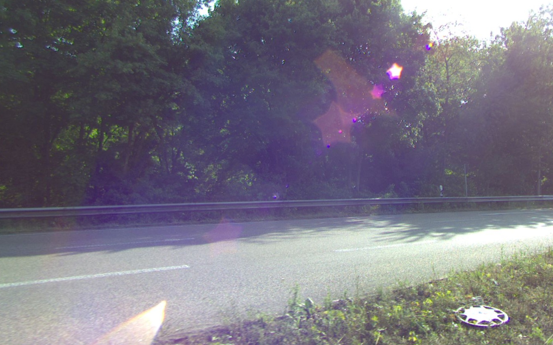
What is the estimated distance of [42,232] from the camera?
11496 millimetres

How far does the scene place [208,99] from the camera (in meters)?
19.3

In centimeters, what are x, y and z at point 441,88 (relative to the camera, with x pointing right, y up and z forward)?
(1308, 636, 3111)

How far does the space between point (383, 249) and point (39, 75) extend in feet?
48.5

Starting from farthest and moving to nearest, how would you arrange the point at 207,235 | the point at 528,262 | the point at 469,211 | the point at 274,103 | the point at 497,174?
the point at 497,174 > the point at 274,103 > the point at 469,211 > the point at 207,235 > the point at 528,262

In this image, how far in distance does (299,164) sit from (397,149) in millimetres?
10033

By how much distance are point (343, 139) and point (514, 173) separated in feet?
60.6

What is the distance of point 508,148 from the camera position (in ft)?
103

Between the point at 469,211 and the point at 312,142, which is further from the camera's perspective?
the point at 312,142

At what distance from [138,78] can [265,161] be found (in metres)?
8.81

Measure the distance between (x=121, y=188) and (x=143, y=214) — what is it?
1584 mm

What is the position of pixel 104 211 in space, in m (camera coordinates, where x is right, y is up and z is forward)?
(-5.74, -1.25, 13.79)

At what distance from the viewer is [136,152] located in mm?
18186

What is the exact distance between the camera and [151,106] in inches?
609

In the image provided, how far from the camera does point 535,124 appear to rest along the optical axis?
26.1 metres

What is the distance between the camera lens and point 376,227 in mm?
11616

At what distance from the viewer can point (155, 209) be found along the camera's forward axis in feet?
48.5

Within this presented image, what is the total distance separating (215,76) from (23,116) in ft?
25.9

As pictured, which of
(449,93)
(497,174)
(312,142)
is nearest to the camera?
(312,142)

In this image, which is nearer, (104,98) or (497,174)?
(104,98)

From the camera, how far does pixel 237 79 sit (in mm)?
19618

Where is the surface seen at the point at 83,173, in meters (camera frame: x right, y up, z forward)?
(-8.29, -0.05, 17.84)

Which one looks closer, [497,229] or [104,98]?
[497,229]
